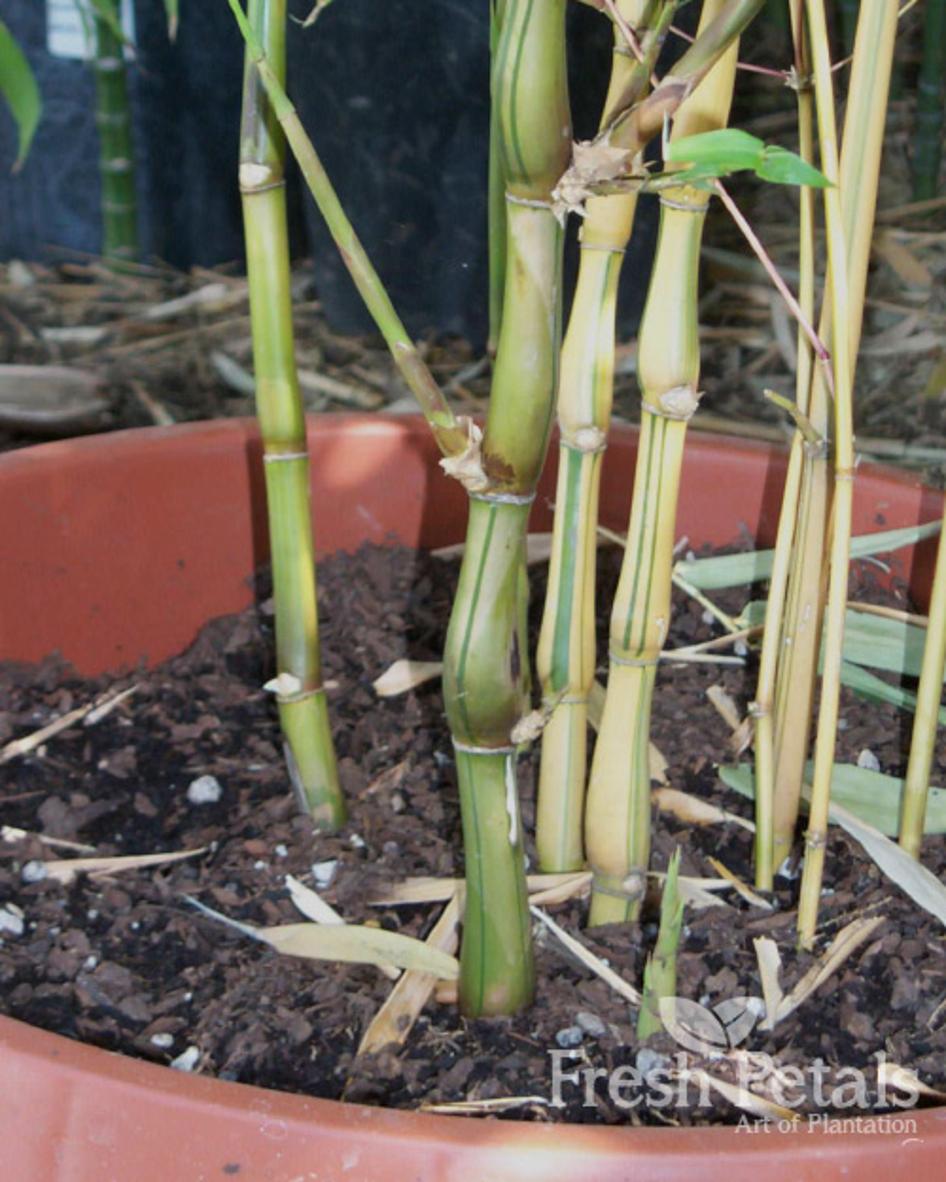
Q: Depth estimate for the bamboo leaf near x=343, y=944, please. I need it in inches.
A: 42.5 in
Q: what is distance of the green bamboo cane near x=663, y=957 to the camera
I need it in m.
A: 0.954 m
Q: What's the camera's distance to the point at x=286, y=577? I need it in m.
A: 1.151 m
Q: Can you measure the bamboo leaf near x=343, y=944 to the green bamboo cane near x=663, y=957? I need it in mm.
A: 196 mm
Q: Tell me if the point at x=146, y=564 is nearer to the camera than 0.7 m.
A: Nope
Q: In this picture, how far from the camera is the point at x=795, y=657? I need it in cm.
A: 109.3 cm
